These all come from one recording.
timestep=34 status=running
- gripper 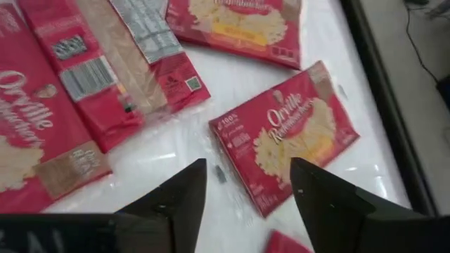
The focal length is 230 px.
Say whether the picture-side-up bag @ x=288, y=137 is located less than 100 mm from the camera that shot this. no
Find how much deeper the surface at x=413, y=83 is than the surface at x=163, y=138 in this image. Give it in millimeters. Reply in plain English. From the viewpoint, the surface at x=413, y=83 is farther than the surface at x=163, y=138 by approximately 1453 mm.
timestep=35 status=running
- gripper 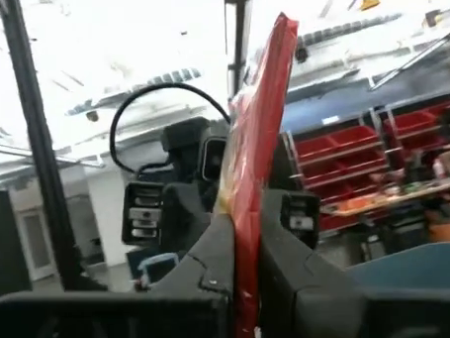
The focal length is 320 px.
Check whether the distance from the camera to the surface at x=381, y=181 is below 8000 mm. yes
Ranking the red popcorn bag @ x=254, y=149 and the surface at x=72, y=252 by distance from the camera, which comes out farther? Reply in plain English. Of the red popcorn bag @ x=254, y=149 and the surface at x=72, y=252, the one sitting further away is the surface at x=72, y=252.
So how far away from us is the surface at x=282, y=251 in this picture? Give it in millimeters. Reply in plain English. The z-distance from the camera to the surface at x=282, y=251 is 77 mm.
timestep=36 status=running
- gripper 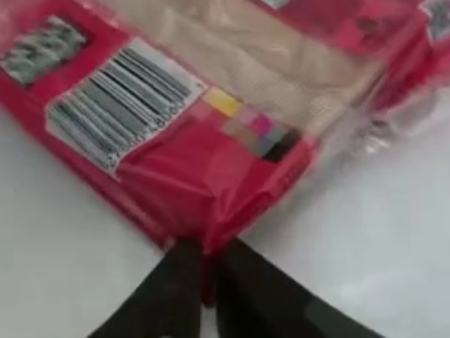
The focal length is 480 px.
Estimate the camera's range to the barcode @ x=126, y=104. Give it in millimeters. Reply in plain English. The distance between the lens and the barcode @ x=126, y=104 is 115 mm.
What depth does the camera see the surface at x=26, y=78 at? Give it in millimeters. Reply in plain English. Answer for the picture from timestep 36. The photo places the surface at x=26, y=78 at a depth of 120 mm.
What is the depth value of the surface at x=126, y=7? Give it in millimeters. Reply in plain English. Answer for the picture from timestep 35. The photo places the surface at x=126, y=7 at a depth of 2587 mm.
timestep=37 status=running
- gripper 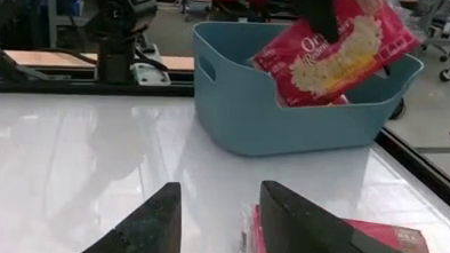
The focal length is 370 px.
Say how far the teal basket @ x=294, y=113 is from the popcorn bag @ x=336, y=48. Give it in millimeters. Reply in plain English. From the teal basket @ x=294, y=113 to the popcorn bag @ x=336, y=48 it is 97 mm.
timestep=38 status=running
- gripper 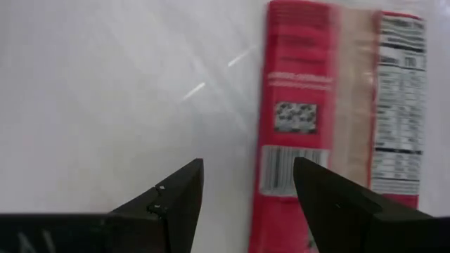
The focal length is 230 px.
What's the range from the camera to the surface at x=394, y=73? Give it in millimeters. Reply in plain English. The surface at x=394, y=73 is at a depth of 131 mm.
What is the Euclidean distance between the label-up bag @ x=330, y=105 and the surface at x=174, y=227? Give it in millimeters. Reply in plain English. A straight line from the label-up bag @ x=330, y=105 to the surface at x=174, y=227 would be 104 mm long.
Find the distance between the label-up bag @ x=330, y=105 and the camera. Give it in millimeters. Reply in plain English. The photo places the label-up bag @ x=330, y=105 at a depth of 127 mm.
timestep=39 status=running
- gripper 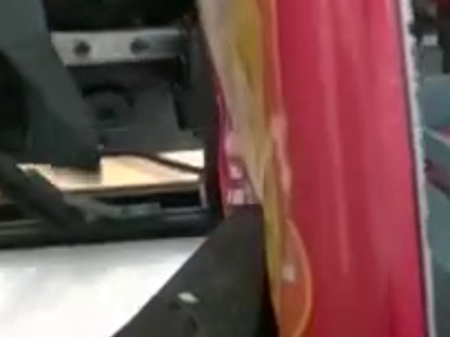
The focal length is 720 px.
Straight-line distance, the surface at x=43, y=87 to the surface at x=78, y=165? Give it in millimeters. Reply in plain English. A string stretched from the surface at x=43, y=87 to the surface at x=78, y=165 would measure 26 mm.
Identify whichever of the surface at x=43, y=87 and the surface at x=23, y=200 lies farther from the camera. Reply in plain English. In terms of distance to the camera, between the surface at x=43, y=87 and the surface at x=23, y=200 the larger belongs to the surface at x=23, y=200.
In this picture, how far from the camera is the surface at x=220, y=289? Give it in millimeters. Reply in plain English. The z-distance from the camera to the surface at x=220, y=289 is 77 mm.
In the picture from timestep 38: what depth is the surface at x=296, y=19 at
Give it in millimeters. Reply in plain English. The surface at x=296, y=19 sits 128 mm from the camera.
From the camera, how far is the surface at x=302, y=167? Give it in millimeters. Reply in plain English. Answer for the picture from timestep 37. The surface at x=302, y=167 has a depth from the camera of 455 mm.
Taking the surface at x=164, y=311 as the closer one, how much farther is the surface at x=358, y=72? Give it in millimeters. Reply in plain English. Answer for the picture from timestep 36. From the viewpoint, the surface at x=358, y=72 is farther than the surface at x=164, y=311 by approximately 51 mm.
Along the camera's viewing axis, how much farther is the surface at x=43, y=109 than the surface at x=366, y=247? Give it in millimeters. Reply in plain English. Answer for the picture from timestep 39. The extra depth of the surface at x=43, y=109 over the surface at x=366, y=247 is 122 mm.
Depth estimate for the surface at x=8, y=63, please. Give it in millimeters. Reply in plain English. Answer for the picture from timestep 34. The distance between the camera and the surface at x=8, y=63 comes out to 170 mm.
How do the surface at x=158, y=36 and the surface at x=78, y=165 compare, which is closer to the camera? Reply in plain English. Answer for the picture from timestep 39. Looking at the surface at x=158, y=36 and the surface at x=78, y=165, the camera sits closer to the surface at x=78, y=165.
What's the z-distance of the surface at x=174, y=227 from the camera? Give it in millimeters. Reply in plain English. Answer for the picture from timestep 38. In camera coordinates, the surface at x=174, y=227 has a depth of 66 mm.
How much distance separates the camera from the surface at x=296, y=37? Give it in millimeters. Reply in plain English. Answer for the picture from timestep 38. The depth of the surface at x=296, y=37 is 127 mm.
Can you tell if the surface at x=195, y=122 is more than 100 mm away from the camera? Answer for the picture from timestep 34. yes
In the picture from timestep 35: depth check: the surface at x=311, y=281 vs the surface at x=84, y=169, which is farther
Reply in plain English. Of the pair the surface at x=311, y=281 and the surface at x=84, y=169, the one farther out is the surface at x=84, y=169.
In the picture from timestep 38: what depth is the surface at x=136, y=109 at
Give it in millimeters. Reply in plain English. The camera is separated from the surface at x=136, y=109 by 131 mm.
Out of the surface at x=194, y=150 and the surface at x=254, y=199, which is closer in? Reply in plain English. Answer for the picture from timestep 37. The surface at x=194, y=150 and the surface at x=254, y=199 differ in depth, and the closer of them is the surface at x=254, y=199.
